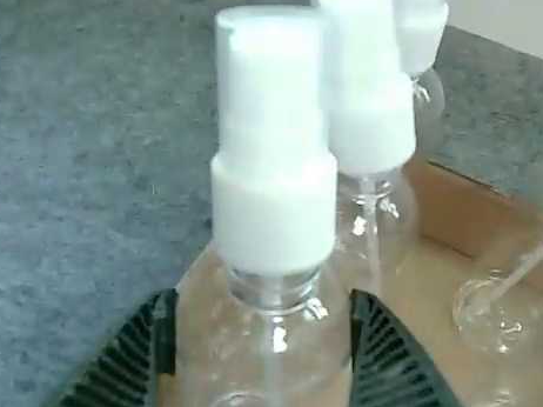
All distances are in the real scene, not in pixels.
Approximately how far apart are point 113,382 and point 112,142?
201 mm

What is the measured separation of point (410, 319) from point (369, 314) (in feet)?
0.381

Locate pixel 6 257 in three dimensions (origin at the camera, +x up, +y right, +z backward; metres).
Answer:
(-0.023, -0.112, -0.227)

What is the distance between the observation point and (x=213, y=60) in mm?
316

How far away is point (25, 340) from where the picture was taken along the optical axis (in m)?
0.205

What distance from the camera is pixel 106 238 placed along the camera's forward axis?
9.26 inches

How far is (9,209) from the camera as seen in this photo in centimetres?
24.1

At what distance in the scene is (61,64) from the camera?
1.005 ft

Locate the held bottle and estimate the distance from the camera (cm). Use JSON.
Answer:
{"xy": [261, 374], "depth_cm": 10.7}

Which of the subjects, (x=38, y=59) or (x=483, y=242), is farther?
(x=38, y=59)

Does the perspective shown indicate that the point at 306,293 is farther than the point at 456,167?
No

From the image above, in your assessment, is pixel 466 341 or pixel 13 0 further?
pixel 13 0

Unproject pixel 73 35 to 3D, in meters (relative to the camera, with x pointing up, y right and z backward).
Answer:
(0.101, -0.120, -0.323)

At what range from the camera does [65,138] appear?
0.889 ft

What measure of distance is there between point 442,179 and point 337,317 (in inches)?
5.07

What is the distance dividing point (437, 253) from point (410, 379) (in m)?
0.152

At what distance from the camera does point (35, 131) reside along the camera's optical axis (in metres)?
0.273

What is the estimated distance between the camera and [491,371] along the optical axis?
0.205 meters
